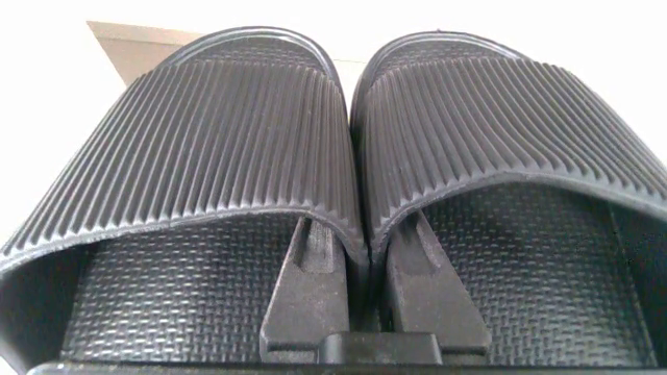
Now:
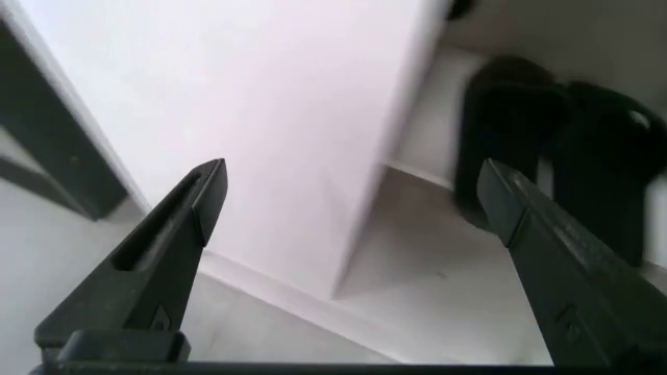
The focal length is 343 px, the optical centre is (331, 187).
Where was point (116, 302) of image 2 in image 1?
on the gripper
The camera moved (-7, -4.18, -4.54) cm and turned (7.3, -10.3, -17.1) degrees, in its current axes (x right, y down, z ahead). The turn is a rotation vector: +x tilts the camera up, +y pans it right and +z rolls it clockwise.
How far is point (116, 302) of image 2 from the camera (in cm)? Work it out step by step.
Same point in image 1: it moves with the camera, so can't triangulate
Estimated depth: about 6.7 cm
